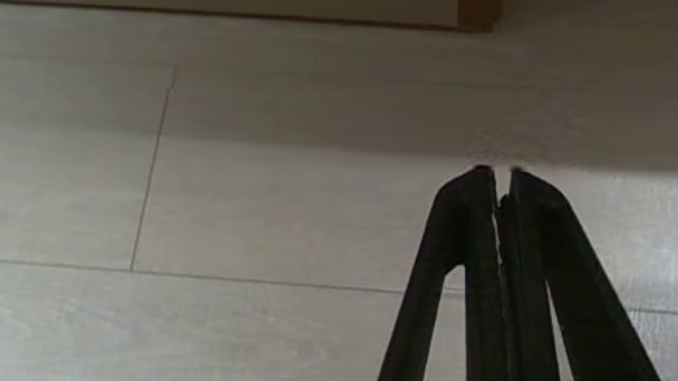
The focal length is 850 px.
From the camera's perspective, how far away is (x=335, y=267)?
71.3cm

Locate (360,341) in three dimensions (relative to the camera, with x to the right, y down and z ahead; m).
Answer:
(0.019, 0.122, 0.686)

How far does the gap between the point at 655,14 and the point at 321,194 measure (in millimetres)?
346

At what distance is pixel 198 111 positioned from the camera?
2.567ft

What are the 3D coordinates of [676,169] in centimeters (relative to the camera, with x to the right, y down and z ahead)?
(29.0, -1.8, 70.5)

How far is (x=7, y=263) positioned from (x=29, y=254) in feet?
0.07

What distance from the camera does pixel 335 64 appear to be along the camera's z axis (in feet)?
2.57

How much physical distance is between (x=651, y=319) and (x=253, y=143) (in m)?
0.37

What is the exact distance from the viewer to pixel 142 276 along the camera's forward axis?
73.3cm

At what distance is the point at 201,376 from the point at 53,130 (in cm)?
26.8

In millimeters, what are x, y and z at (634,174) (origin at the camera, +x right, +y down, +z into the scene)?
(254, -14, 708)

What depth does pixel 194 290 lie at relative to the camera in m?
0.72

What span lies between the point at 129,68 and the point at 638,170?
0.47 m

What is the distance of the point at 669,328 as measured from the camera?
658 millimetres

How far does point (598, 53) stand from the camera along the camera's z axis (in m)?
0.75

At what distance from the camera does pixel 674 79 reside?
735 millimetres

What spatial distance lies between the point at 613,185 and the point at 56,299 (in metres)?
0.48

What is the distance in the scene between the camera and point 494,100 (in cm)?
75.0
